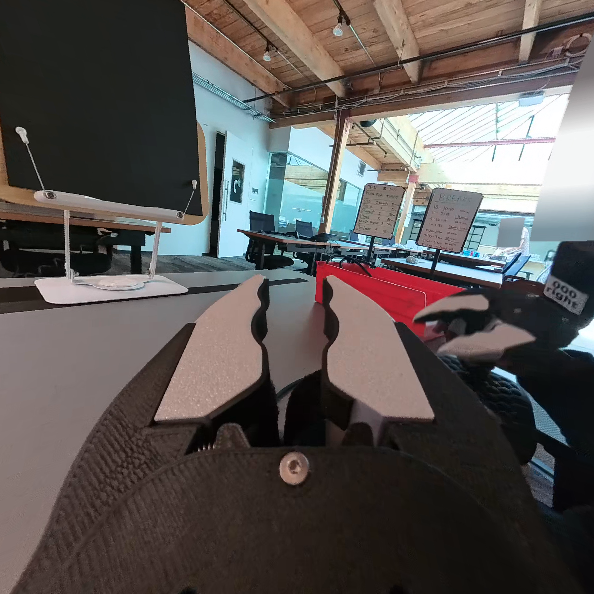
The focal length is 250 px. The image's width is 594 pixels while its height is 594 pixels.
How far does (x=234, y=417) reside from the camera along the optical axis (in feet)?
0.217

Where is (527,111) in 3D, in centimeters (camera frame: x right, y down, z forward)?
(358.1, -289.2, 388.0)

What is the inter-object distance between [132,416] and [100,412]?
7.84 inches

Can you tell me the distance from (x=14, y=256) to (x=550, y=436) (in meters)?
2.171

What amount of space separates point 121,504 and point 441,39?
193.91 inches

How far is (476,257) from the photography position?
8.266ft

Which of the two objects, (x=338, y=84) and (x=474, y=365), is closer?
(x=474, y=365)

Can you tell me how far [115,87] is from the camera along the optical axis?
43.2 cm

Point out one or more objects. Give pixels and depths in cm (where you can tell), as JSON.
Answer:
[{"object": "white stand", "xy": [109, 286], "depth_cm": 48.0}, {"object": "grey table", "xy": [80, 353], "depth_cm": 27.8}, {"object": "red bin", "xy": [379, 294]}, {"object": "black board", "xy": [96, 102], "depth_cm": 41.2}]

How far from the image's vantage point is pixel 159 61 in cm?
48.7

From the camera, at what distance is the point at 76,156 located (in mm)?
396

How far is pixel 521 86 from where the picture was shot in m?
3.032

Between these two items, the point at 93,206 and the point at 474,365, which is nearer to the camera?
the point at 474,365

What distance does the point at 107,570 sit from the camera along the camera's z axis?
0.125ft

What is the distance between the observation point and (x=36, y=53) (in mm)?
361

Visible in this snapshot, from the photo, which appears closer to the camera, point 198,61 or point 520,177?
point 198,61

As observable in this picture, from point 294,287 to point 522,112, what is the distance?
5564mm

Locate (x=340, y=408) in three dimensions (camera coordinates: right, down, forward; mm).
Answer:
(12, 32, 71)
